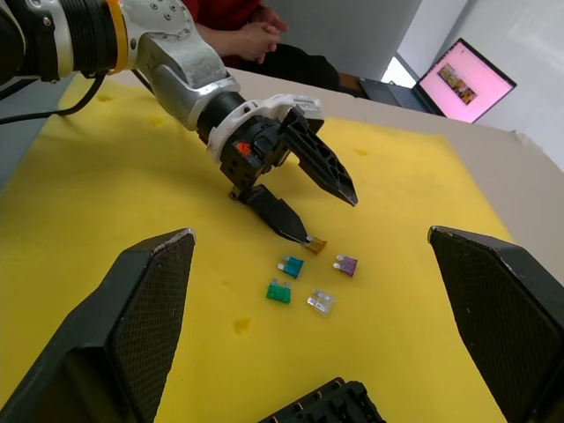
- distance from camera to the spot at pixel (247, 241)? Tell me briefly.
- Maybe 11.4 inches.
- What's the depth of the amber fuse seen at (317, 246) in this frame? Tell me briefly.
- 12.0 inches.
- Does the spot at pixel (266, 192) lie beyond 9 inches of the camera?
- yep
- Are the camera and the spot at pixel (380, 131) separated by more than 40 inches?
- nope
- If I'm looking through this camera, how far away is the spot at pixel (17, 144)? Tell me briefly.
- Looks like 11.6 inches.
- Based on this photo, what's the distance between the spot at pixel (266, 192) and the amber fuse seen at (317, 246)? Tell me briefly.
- Just about 2.6 inches.
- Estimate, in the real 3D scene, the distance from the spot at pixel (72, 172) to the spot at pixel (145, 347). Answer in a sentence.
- They're about 10.7 inches apart.
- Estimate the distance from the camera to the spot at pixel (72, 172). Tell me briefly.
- Maybe 11.4 inches.
